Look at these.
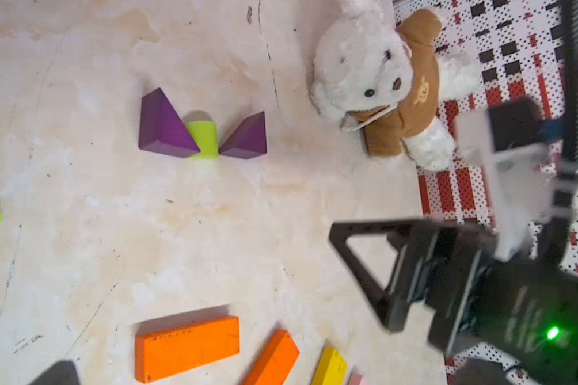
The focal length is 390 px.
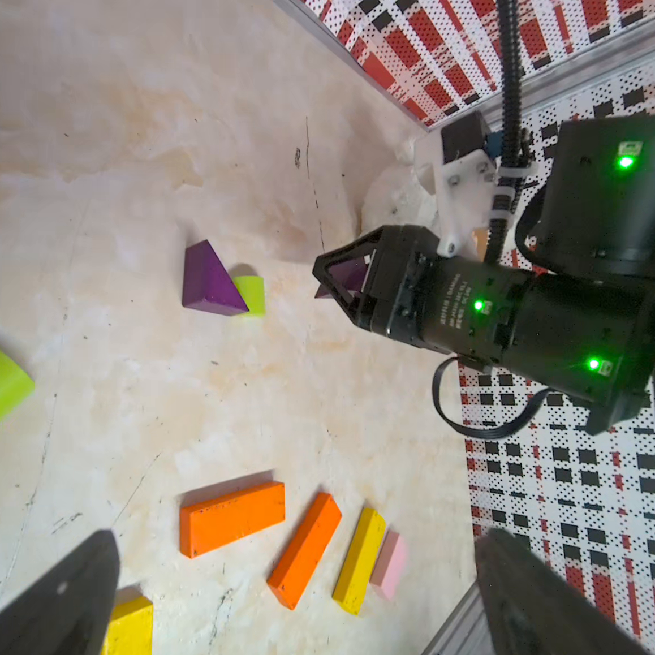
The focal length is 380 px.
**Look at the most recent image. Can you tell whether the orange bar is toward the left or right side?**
left

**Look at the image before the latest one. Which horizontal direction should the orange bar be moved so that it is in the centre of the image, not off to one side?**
right

